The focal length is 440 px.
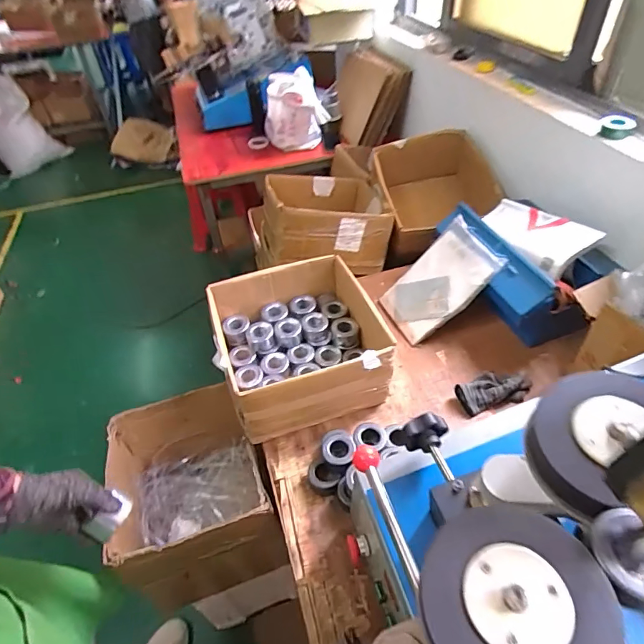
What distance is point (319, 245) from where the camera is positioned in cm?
116.0

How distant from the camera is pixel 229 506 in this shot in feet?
3.230

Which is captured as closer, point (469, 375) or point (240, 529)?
point (240, 529)

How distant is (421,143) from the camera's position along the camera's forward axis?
1.353 metres

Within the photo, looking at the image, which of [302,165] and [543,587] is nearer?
[543,587]

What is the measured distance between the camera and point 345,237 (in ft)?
3.792

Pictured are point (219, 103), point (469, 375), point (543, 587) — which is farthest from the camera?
point (219, 103)

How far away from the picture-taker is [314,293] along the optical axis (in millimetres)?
1057

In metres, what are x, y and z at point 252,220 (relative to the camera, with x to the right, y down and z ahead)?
(-0.268, -0.393, 1.688)

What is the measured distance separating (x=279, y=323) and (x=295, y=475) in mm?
339

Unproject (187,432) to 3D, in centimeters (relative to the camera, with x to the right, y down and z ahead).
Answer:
(-31.8, 26.2, 103.3)

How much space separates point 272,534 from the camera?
32.50 inches

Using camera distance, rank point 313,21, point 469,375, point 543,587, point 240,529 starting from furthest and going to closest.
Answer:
point 313,21 > point 469,375 > point 240,529 > point 543,587

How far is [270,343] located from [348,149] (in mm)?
1072

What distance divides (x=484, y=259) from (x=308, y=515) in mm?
657

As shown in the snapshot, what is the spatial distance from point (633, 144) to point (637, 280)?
33.5 centimetres

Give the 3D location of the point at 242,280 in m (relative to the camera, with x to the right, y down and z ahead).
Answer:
(-0.177, -0.094, 0.977)

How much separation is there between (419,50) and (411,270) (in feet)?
3.049

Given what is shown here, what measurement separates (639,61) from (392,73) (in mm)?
1689

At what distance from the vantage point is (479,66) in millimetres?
1303

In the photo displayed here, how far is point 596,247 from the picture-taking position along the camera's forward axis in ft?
3.027

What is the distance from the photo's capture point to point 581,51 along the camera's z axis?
1030 mm

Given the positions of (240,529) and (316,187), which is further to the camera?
(316,187)
